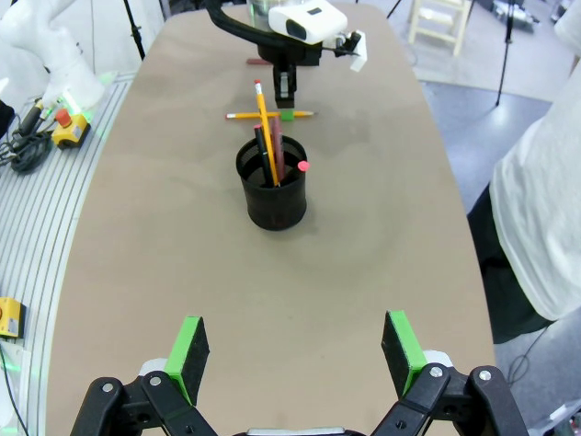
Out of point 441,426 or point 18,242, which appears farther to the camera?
point 18,242

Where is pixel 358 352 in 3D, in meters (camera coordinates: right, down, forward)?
(0.080, 0.157, 0.363)

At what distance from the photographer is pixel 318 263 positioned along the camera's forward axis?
1.384ft

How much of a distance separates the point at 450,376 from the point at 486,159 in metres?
2.010

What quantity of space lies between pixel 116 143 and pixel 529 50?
3.631 meters

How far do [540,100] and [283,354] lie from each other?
282.3 cm

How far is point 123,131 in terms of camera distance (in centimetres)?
56.1

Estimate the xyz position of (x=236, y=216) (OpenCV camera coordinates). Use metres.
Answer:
(-0.075, -0.002, 0.460)

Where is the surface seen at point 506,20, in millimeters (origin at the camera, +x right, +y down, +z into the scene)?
(2447, -2272, 2757)

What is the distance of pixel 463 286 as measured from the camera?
0.397 metres

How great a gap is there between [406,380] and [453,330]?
0.334 m

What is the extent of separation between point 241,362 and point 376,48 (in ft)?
2.223

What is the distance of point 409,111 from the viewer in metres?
0.560

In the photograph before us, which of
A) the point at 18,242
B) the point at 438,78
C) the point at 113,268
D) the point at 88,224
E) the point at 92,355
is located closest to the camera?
the point at 92,355

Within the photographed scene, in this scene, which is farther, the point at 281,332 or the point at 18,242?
the point at 18,242

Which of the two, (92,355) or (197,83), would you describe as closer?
(92,355)

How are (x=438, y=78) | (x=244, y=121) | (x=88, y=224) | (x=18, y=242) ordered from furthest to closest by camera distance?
(x=438, y=78)
(x=18, y=242)
(x=244, y=121)
(x=88, y=224)

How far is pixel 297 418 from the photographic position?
327 millimetres

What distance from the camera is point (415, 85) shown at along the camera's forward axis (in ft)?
1.973

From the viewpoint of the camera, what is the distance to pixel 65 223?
620 millimetres

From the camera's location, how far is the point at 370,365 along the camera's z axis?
0.355 meters

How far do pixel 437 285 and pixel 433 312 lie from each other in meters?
0.037

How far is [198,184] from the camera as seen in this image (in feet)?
1.609
